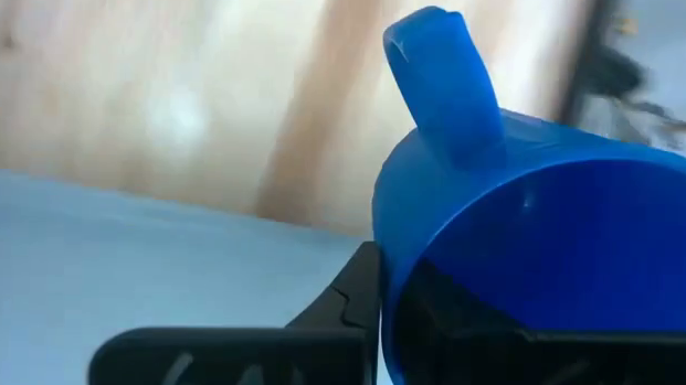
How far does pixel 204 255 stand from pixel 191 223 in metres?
0.017

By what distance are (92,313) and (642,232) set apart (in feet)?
0.628

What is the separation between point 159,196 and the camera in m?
0.141

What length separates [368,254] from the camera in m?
0.094

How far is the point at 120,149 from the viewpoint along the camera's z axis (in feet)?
0.439

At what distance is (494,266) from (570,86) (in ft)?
0.793

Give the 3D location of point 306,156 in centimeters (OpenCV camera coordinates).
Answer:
(-1.8, -1.8, 17.8)

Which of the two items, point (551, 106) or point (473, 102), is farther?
point (551, 106)

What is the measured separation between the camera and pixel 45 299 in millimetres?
127

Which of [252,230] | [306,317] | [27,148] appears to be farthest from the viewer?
[252,230]

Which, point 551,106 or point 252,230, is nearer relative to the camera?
point 252,230

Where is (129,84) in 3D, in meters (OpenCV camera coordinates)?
(-0.079, -0.040, 0.132)

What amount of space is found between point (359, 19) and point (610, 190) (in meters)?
0.136

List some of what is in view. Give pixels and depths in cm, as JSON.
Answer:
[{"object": "tray floor", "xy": [104, 257], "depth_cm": 13.5}, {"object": "cup", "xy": [524, 202], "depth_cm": 13.4}]

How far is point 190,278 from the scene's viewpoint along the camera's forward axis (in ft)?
0.503

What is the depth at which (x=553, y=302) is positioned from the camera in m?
0.125

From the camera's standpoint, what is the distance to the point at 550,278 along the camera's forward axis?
0.128 meters

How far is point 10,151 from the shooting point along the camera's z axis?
0.117 m
